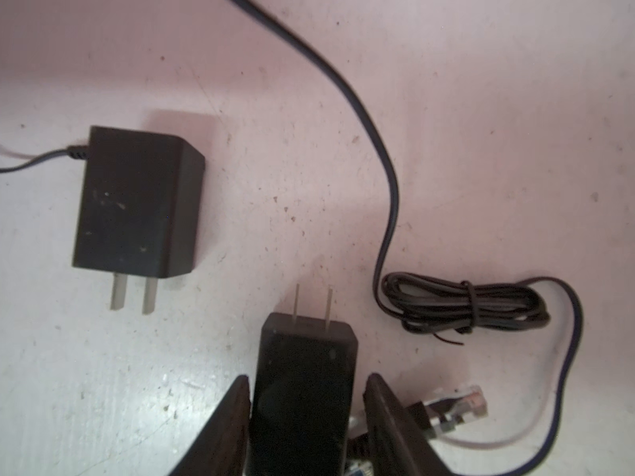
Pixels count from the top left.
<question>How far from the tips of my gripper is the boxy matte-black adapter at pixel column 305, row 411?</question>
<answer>7 mm.</answer>
